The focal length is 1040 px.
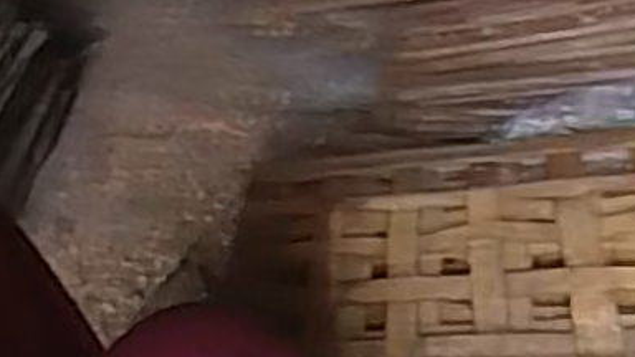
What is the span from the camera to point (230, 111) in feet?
5.179

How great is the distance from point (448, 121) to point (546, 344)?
37.0 centimetres

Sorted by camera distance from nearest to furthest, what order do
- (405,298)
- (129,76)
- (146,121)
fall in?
(405,298) < (146,121) < (129,76)

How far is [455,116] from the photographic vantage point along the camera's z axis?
3.638 feet

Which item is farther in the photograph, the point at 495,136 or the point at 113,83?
the point at 113,83

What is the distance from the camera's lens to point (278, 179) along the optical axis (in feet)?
3.429

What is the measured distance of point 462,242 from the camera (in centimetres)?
91.1

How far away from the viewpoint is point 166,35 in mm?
1815

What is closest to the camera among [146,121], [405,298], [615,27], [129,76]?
[405,298]

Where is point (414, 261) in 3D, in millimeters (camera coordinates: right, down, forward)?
(85, 74, 907)

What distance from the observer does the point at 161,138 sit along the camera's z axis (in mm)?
1521

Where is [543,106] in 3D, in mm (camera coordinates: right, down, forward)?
(231, -74, 1056)

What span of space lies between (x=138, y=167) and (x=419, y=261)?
667 mm

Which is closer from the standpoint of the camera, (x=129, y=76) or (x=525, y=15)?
(x=525, y=15)

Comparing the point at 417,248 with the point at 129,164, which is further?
the point at 129,164

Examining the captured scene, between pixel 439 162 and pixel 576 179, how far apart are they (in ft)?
0.454

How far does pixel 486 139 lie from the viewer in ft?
3.503

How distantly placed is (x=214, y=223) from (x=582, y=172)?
535 mm

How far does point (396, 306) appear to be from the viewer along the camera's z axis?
2.846 ft

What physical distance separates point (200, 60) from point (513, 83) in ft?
2.505

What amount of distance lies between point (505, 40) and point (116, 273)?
0.560m

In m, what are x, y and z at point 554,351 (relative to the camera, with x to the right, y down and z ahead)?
(0.186, 0.135, 0.797)

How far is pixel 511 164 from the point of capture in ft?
3.294
